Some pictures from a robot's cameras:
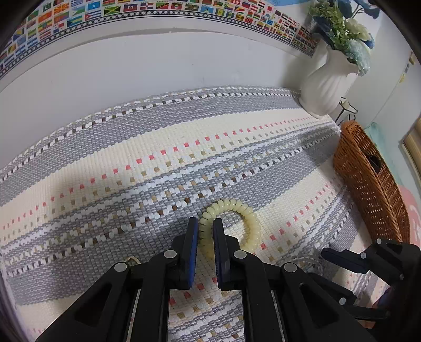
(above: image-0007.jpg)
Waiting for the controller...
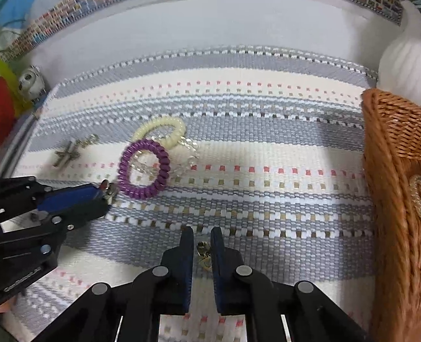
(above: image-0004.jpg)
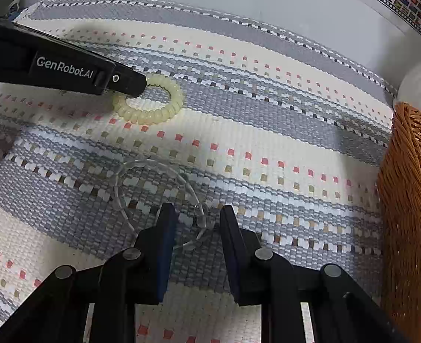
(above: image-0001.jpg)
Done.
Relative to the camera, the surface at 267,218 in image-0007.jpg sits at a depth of 14.5 cm.
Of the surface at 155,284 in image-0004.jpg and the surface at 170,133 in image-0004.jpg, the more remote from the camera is the surface at 170,133 in image-0004.jpg.
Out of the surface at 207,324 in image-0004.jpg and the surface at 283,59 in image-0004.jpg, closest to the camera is the surface at 207,324 in image-0004.jpg.
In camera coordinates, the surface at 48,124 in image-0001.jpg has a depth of 14.3 cm.
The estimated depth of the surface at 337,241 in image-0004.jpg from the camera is 12.8 cm.
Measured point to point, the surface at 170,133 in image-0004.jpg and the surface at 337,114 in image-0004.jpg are 19.5 cm apart.
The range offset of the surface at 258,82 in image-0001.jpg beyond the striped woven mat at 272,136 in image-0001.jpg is 3.1 cm.
